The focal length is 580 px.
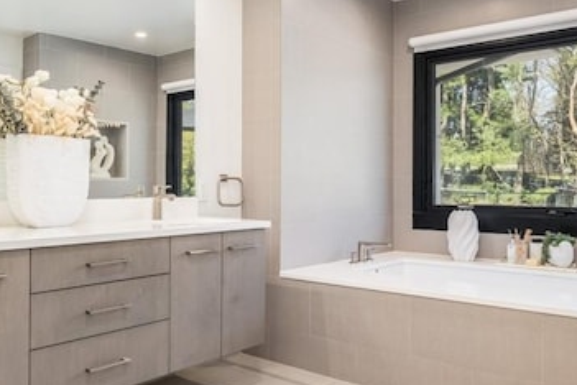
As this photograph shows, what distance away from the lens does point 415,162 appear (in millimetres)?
4072

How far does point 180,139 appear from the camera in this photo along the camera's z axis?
120 inches

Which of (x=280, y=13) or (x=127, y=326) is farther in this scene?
(x=280, y=13)

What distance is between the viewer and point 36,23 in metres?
2.46

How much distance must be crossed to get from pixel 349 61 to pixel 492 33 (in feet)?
2.95

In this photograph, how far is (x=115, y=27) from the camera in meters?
2.79

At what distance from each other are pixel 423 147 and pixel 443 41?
0.70 meters

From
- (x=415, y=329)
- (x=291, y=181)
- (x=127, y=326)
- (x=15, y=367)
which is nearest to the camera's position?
(x=15, y=367)

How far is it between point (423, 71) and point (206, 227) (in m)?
2.25

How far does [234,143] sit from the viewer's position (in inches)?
129

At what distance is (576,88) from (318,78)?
1552 mm

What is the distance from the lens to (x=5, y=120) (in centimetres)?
224

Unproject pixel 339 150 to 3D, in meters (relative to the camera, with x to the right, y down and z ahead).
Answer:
(0.31, -0.26, 3.58)

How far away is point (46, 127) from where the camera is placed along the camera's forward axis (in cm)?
231

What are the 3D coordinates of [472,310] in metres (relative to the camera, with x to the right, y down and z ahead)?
(0.79, 0.51, 2.51)

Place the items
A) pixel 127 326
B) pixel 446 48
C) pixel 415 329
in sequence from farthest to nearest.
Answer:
1. pixel 446 48
2. pixel 415 329
3. pixel 127 326

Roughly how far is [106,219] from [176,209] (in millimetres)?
413

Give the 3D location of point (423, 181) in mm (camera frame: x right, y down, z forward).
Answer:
(929, -72, 4048)

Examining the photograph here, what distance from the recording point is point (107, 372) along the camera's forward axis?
207cm

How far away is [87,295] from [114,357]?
27cm

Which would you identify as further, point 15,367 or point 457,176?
point 457,176

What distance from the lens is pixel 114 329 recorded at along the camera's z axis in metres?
2.10

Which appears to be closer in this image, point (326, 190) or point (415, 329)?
point (415, 329)
